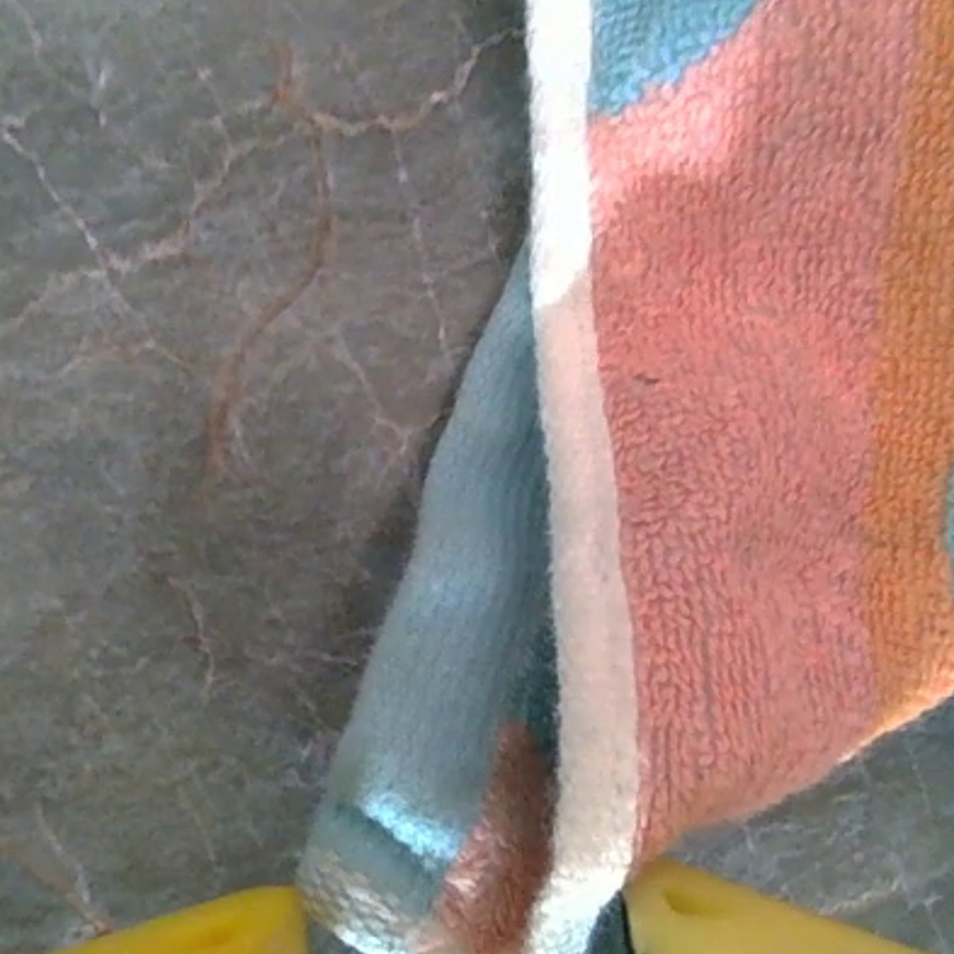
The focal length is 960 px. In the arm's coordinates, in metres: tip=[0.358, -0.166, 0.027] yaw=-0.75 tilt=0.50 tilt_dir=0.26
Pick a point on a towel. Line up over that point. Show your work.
Towel: pixel (838, 411)
Where the gripper would land: (447, 906)
Error right in the picture ≈ 0.038 m
Error up in the picture ≈ 0.048 m
Picture right, in the arm's axes = (cos(yaw), sin(yaw)) = (cos(-0.75), sin(-0.75)) = (0.732, -0.682)
Picture up, in the arm's axes = (-sin(yaw), cos(yaw)) = (0.682, 0.732)
Move = error right * picture right + error up * picture up = 0.038 * (0.732, -0.682) + 0.048 * (0.682, 0.732) = (0.061, 0.009) m
Goal = tip + move = (0.358, -0.166) + (0.061, 0.009) = (0.419, -0.157) m
Length of the move = sqrt(0.061^2 + 0.009^2) = 0.062 m
Lined up before moving (within 0.02 m)? 0.062 >= 0.02, so no
